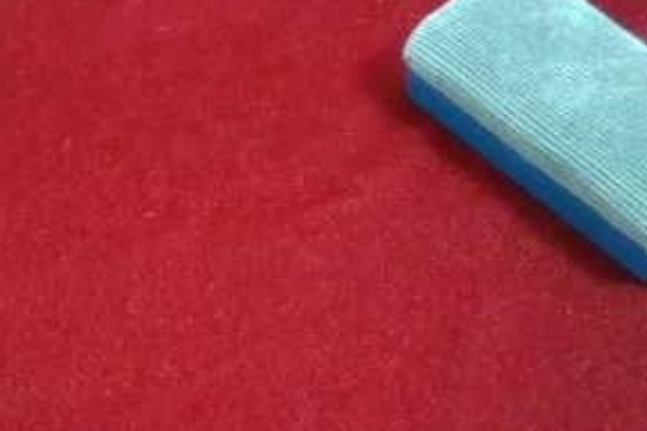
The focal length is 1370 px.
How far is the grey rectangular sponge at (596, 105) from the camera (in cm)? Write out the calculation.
Actual span ≈ 5.6 cm
Edges: (531, 191), (644, 43)
Span in pixels = √((644 − 531)² + (191 − 43)²) = 186 px
Distance from the camera = focal length × actual span / span in pixels = 1370 × 5.6 / 186 = 41.2 cm
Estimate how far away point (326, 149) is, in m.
0.447
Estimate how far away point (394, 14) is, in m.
0.476
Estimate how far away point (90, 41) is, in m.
0.482
